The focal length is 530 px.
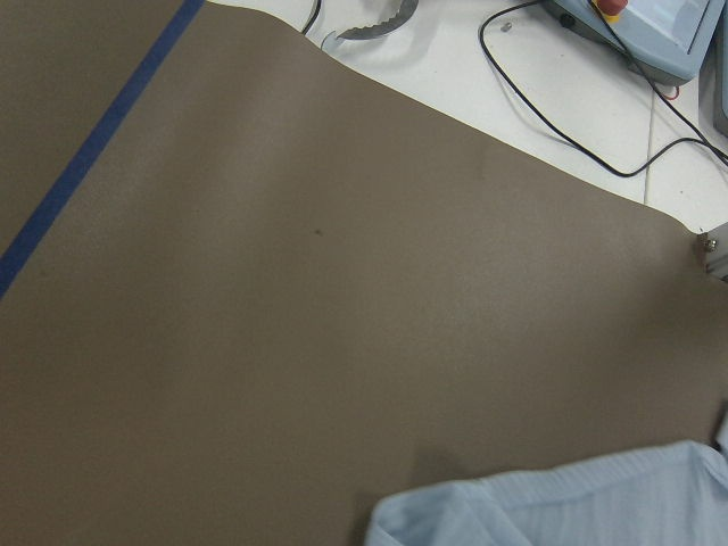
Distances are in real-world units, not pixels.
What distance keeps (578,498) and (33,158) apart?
0.319 metres

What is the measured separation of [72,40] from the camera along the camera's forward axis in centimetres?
28.4

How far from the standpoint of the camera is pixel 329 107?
31.7cm

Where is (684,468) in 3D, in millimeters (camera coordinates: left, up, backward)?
(-179, -107, -295)

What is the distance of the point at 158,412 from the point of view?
0.230 meters

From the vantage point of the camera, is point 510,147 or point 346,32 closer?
point 510,147

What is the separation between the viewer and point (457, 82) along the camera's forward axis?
504 millimetres

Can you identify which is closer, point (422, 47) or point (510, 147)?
point (510, 147)

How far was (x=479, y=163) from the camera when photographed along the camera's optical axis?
1.098ft

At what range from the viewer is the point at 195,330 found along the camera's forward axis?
0.247 m

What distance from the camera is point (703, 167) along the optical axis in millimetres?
561

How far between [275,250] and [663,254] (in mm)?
255

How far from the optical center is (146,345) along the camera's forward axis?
23.9cm

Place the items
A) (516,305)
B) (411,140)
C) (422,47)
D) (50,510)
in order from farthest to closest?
(422,47) > (411,140) > (516,305) > (50,510)

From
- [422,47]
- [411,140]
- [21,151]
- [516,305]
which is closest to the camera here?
[21,151]

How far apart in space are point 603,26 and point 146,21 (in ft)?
1.524

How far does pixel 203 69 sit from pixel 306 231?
0.113 m

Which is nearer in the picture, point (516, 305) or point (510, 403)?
point (510, 403)

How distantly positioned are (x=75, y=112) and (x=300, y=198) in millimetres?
122

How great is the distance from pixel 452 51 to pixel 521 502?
0.419 m

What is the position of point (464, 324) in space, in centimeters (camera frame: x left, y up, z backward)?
(-5.5, -2.7, -28.9)

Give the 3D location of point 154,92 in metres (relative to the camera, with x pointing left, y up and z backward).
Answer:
(0.114, 0.100, -0.287)

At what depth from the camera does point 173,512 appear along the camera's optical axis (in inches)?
8.57
